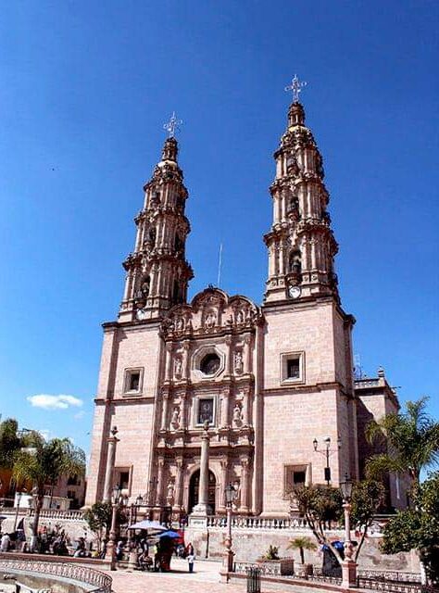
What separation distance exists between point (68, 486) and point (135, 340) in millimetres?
25970

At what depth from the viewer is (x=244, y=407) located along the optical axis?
33.1 metres

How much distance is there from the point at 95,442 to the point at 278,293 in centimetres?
1590

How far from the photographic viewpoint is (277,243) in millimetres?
37406

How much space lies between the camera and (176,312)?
38250 mm

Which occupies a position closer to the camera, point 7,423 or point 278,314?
point 278,314

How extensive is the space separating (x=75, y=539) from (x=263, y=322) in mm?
16797

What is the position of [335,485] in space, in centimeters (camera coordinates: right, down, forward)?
(604, 984, 2778)

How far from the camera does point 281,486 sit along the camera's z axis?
2988cm

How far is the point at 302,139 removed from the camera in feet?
134

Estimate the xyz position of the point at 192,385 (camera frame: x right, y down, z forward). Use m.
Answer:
(-1.81, 5.93, 35.50)

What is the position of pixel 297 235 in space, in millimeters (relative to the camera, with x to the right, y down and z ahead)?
(5376, -4168, 36750)

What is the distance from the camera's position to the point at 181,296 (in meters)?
42.4

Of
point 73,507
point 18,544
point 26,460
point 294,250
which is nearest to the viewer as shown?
point 18,544

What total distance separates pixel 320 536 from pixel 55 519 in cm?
1792

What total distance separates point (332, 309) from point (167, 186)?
19.0 meters

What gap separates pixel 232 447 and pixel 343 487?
53.7ft

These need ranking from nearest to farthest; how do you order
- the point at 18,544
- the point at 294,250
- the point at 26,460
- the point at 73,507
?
the point at 18,544, the point at 26,460, the point at 294,250, the point at 73,507

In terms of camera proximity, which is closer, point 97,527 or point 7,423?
point 97,527

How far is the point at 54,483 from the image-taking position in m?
30.6

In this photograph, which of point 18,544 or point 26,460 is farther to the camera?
point 26,460

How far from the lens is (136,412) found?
36156 mm

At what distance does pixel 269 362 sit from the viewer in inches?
1312
